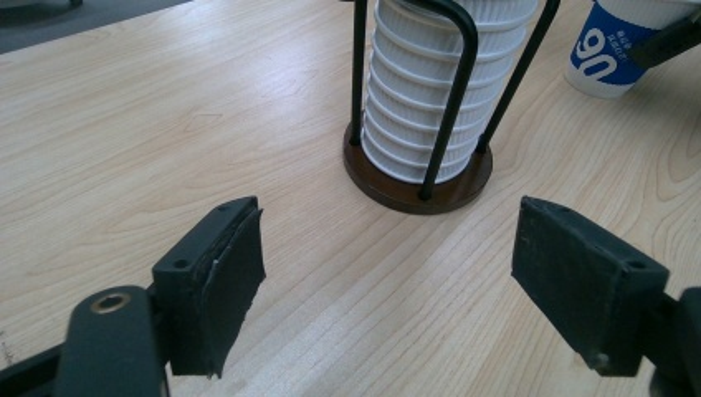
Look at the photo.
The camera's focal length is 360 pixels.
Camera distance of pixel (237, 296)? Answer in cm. Somewhere near 8.2 centimetres.
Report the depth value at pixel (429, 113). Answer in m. About 0.191 metres from the camera.
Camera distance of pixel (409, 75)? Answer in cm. 17.7 centimetres.
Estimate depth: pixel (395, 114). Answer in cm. Estimated at 20.1 centimetres.
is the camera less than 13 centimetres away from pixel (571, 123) No.
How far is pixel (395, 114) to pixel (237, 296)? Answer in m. My estimate is 0.147 metres.
